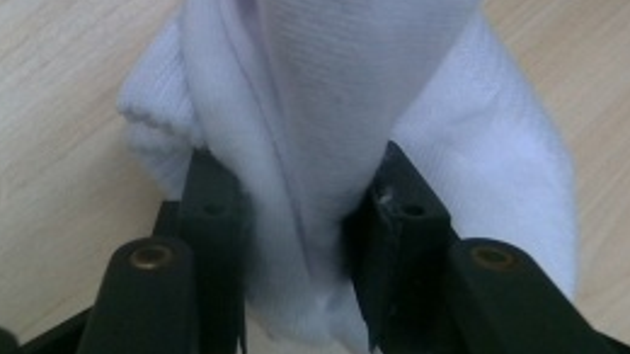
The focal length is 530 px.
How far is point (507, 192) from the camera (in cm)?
10.4
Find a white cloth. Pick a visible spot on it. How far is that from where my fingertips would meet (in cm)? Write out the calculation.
Where the fingertips would meet: pixel (287, 175), depth ≈ 11.4 cm
White cloth: pixel (325, 52), depth ≈ 7.7 cm
Forward = object depth − fingertip depth = 7.7 − 11.4 = -3.7 cm
Right of the fingertips ≈ 0.3 cm
Down from the fingertips ≈ -2.1 cm
Straight-line distance = √(forward² + right² + down²) = √((-3.7)² + 0.3² + (-2.1)²) = 4.3 cm
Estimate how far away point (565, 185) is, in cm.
10.7
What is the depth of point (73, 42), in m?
0.116
